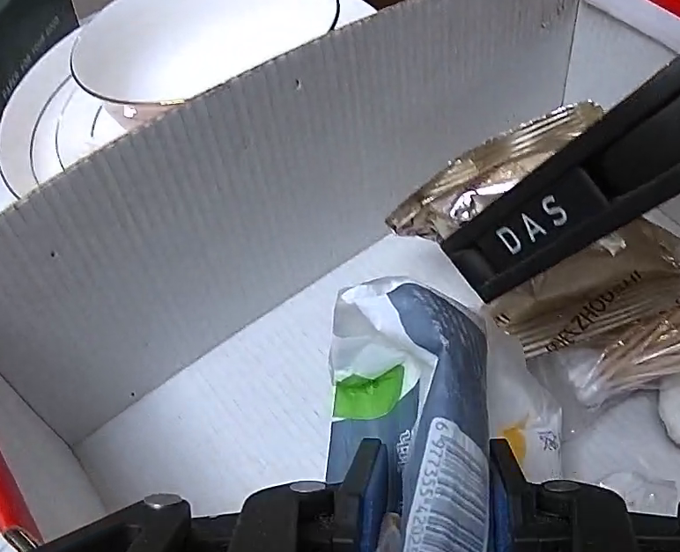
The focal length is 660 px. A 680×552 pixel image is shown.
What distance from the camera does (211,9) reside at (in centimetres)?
29.2

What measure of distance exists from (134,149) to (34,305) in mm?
58

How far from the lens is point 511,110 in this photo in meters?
0.287

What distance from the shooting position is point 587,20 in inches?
10.38

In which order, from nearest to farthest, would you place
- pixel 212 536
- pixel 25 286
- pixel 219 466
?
pixel 212 536
pixel 25 286
pixel 219 466

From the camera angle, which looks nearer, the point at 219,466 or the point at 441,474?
the point at 441,474

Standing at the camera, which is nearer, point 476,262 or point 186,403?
point 476,262

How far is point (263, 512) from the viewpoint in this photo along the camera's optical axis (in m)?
0.092

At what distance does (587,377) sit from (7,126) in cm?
28.4

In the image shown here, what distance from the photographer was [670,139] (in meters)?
0.102

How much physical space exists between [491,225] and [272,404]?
0.138 m

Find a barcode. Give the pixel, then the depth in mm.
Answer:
[447,511], 102 mm

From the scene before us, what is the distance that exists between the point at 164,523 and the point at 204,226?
0.142m

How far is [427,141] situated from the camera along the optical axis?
265 millimetres

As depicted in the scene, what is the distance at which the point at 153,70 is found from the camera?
0.926ft

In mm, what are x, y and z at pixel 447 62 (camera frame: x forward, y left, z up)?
(244, -40, 83)

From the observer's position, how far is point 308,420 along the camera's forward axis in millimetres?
239

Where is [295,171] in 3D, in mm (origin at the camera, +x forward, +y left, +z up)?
(231, 16, 37)
